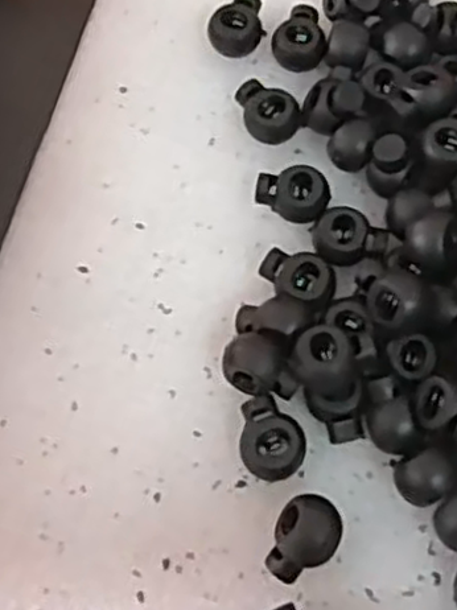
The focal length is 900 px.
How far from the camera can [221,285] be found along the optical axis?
0.28 metres

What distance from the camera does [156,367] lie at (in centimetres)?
26.9

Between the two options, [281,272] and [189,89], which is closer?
[281,272]

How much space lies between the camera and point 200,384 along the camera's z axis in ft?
0.87

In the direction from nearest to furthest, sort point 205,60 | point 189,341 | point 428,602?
point 428,602, point 189,341, point 205,60

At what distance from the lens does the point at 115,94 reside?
29.7 centimetres

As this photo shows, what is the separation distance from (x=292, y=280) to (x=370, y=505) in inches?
2.59

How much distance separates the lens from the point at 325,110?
27.3 cm

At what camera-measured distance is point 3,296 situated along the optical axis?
0.28 m

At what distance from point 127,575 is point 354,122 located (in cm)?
14.4

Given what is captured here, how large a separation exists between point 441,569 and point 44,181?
16.6 centimetres

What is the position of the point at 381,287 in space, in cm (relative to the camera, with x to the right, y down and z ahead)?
(4.2, -0.5, 24.7)

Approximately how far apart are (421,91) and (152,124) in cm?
8.9

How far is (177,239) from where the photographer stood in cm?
28.0

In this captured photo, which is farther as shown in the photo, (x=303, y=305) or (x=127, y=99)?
(x=127, y=99)

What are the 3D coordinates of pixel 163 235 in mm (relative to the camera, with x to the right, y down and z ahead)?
(-20, -22, 281)

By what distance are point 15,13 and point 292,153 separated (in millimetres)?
142

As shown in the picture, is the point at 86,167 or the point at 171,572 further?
the point at 86,167

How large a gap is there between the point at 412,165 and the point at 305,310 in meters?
0.06

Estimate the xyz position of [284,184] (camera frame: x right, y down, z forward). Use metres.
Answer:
(0.017, -0.037, 0.271)

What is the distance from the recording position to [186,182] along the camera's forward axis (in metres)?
0.29

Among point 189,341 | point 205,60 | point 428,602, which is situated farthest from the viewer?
point 205,60

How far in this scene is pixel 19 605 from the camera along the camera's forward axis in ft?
0.82
